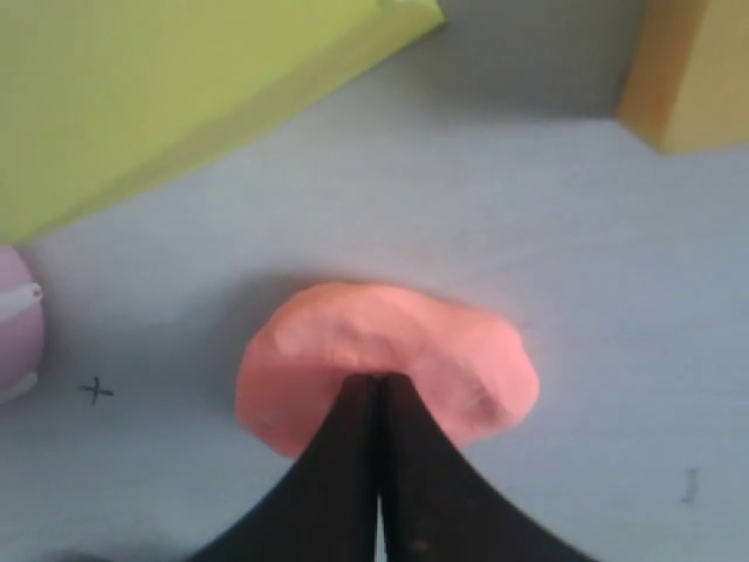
To reach the yellow cube at pixel x=125, y=93, the hand has to go left.
For the fingers to line up with the clay at pixel x=464, y=357, the hand should shift 18 mm right.
